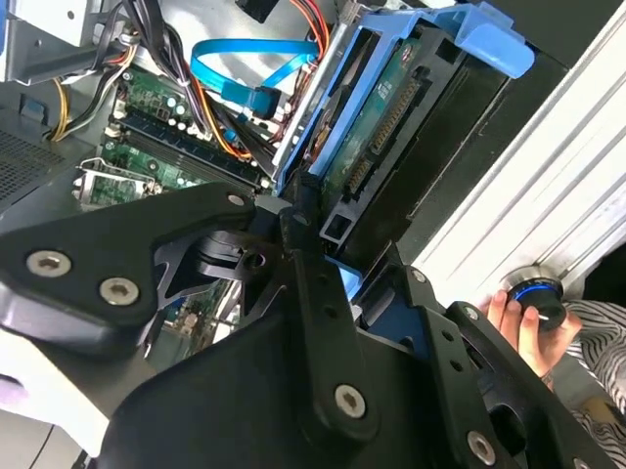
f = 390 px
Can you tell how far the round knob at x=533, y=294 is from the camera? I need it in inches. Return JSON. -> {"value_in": 17.0}
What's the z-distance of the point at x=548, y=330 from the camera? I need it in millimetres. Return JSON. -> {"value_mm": 438}
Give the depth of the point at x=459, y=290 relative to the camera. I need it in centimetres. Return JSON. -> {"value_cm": 47.6}
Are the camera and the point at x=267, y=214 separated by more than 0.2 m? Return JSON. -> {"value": false}
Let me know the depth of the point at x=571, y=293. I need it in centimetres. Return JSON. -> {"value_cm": 47.5}
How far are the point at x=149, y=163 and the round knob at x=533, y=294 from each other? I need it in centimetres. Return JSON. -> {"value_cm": 43.5}
